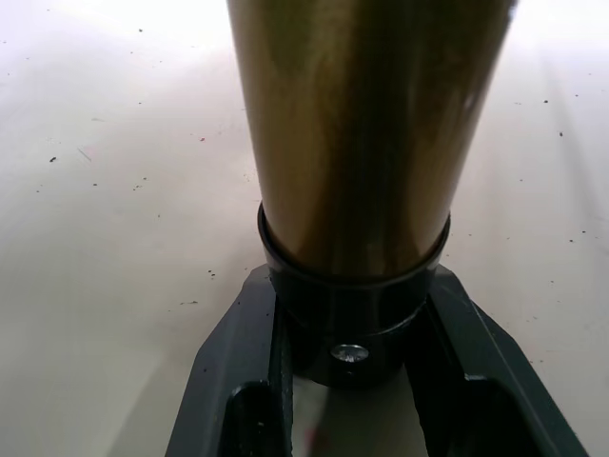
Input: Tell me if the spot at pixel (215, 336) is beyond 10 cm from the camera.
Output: No
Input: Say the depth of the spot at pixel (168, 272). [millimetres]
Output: 108 mm
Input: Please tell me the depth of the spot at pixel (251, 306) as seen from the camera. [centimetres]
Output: 7.1 cm
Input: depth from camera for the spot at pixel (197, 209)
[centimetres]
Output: 12.4 cm
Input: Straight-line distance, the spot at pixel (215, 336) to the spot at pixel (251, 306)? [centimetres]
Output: 0.9 cm
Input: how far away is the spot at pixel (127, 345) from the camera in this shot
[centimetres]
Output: 9.3 cm
